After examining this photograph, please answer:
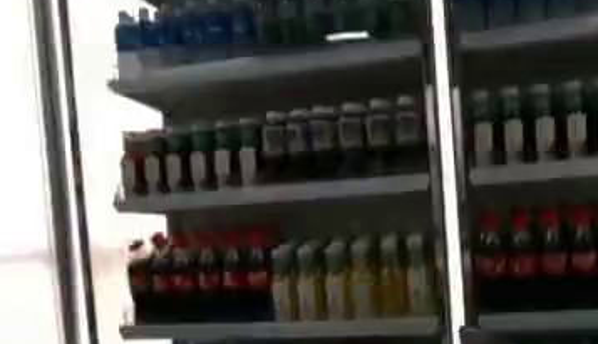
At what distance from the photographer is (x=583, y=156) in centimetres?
130.2

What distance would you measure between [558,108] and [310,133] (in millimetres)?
626

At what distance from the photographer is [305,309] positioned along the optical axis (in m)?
1.434

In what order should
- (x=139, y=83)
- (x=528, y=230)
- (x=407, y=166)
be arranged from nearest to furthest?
1. (x=528, y=230)
2. (x=407, y=166)
3. (x=139, y=83)

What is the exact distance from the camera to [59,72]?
2.410 meters

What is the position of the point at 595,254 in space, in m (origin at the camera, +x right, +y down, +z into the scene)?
(0.700, 0.192, 1.247)

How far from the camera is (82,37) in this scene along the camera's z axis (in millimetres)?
2368

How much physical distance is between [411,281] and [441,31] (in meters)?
0.595

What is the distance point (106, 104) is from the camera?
2.325 m

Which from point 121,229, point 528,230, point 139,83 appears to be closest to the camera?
point 528,230

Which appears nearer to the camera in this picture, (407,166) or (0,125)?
(407,166)

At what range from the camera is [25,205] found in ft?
8.055

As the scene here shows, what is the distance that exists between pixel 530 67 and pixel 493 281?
0.578m

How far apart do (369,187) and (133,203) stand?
68.3 centimetres

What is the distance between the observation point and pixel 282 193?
1470mm

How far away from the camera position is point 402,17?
1473mm

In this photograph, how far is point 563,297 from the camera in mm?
1280

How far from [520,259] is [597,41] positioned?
564mm

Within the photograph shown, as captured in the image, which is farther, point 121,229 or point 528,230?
point 121,229

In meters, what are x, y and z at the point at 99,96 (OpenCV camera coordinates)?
(-0.799, -0.297, 2.339)

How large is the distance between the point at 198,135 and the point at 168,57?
0.807ft

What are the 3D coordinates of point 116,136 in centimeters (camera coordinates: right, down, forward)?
(-73.5, -13.6, 233.2)

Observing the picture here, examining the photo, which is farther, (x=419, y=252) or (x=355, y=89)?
(x=355, y=89)
